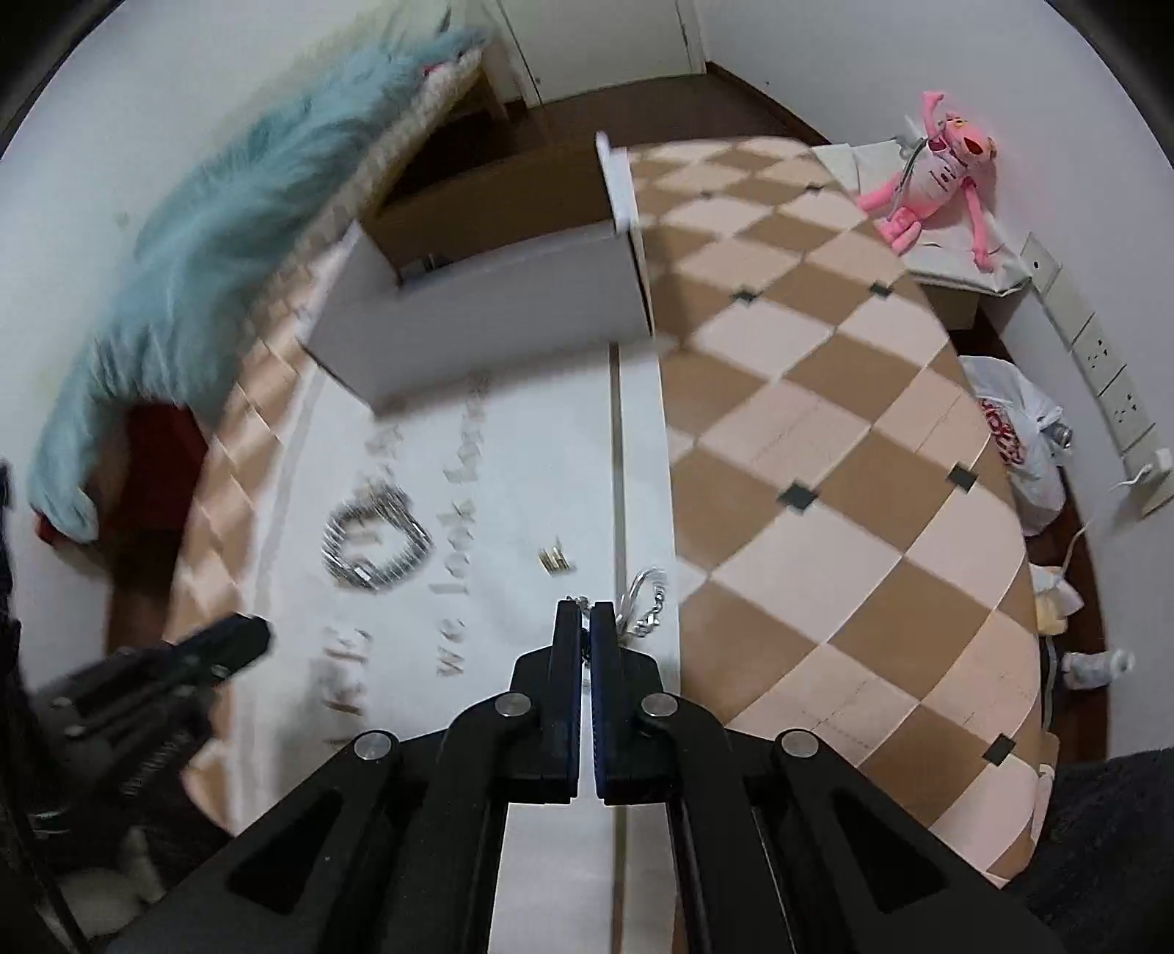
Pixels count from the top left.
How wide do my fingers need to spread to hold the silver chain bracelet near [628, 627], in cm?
1.8cm
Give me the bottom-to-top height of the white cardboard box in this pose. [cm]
7.0cm
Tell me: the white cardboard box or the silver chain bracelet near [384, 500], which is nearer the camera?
the white cardboard box
